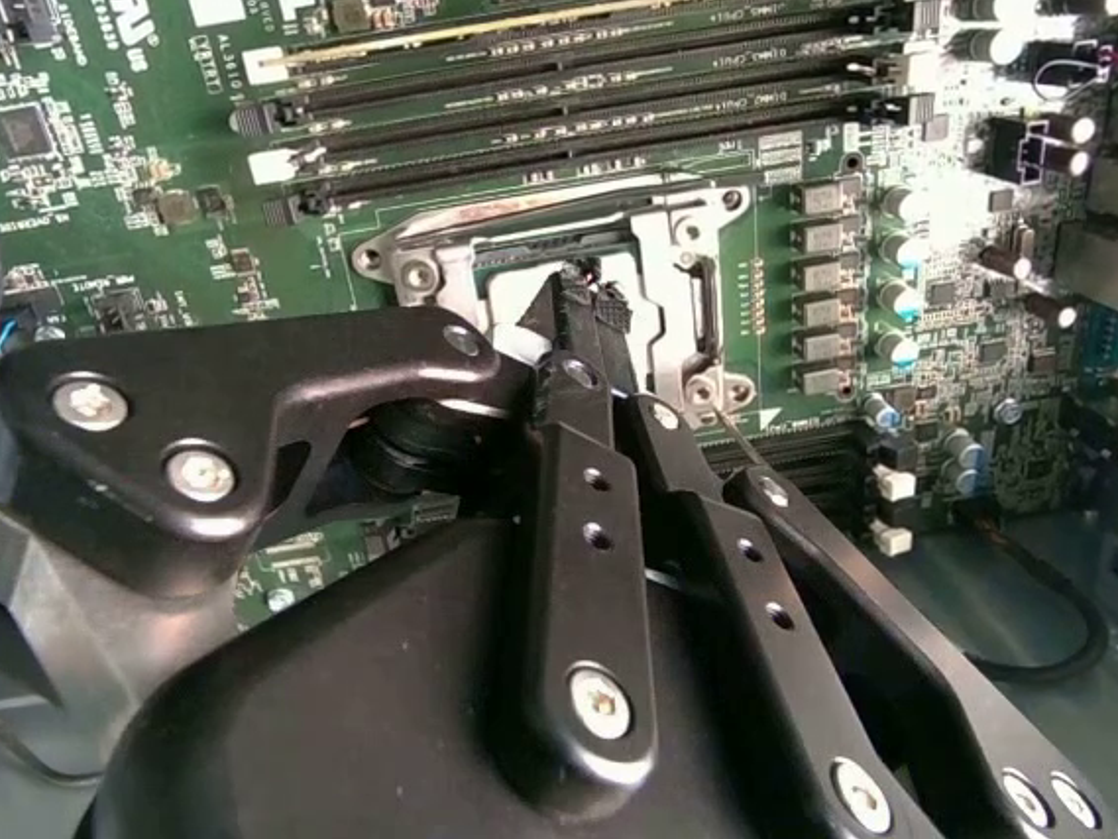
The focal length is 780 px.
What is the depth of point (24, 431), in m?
0.065
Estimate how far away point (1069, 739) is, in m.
0.184
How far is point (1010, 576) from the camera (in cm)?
22.9
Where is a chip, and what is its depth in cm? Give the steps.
Pixel: (20, 128)
Opposite edges: (15, 107), (28, 158)
Size in pixels = √((28 - 15)² + (158 - 107)²) = 53 px
True size ≈ 1.2 cm
Distance = focal length · true size / size in pixels = 780 · 1.2 / 53 = 17.7 cm
